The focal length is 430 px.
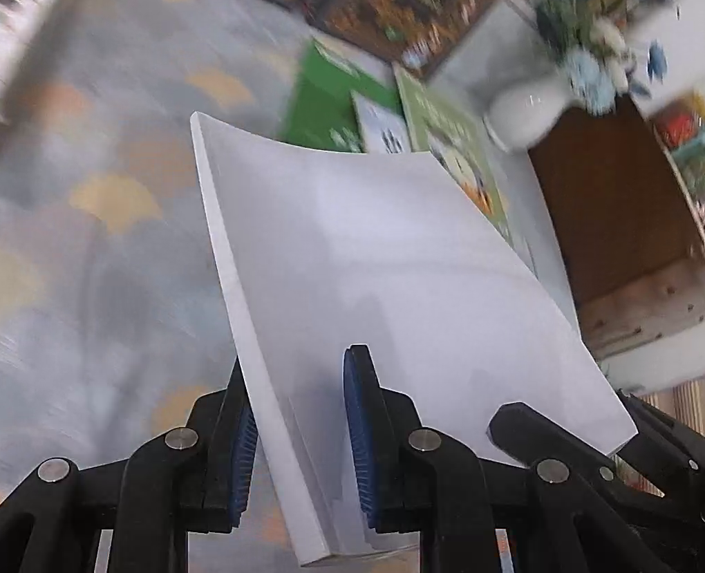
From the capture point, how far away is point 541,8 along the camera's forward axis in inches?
19.80

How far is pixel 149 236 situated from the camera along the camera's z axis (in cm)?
24.0

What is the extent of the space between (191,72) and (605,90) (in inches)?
22.05

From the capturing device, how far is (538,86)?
0.564 m

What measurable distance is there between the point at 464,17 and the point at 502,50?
150 mm

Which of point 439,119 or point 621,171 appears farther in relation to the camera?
point 621,171

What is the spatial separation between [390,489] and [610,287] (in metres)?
0.657

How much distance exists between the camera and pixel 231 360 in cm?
25.0

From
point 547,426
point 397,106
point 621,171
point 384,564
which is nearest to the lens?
point 547,426

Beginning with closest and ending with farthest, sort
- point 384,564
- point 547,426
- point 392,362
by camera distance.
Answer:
point 547,426
point 392,362
point 384,564

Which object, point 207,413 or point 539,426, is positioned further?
point 539,426

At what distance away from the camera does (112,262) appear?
220mm

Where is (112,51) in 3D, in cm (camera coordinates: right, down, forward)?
(-18.7, -18.5, 25.9)

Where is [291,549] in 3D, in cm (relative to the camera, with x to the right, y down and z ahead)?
(-3.3, 16.7, 23.0)

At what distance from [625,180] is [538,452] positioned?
2.039 feet

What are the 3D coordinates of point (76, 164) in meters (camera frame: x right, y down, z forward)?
(-0.174, -0.075, 0.220)

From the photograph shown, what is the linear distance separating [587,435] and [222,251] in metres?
0.170

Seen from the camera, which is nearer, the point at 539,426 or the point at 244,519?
the point at 539,426

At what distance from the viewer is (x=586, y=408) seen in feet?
0.556

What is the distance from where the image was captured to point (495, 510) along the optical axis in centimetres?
7.1

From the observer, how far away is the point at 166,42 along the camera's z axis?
298 millimetres

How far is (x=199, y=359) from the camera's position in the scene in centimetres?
23.7

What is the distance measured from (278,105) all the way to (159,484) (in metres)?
0.349
